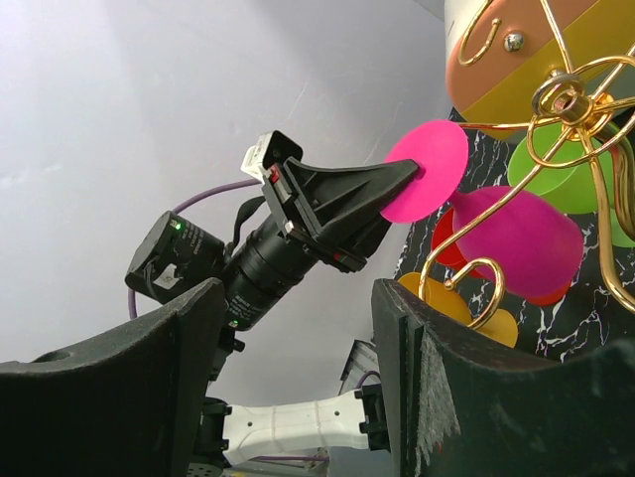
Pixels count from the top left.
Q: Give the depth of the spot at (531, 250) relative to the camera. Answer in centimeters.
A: 28.6 centimeters
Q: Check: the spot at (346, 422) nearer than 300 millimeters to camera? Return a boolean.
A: false
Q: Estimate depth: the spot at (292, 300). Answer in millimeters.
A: 807 millimeters
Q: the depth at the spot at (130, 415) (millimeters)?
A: 74 millimeters
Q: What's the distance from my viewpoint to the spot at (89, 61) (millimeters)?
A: 642 millimeters
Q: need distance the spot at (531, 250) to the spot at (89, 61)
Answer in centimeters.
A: 71.4 centimeters
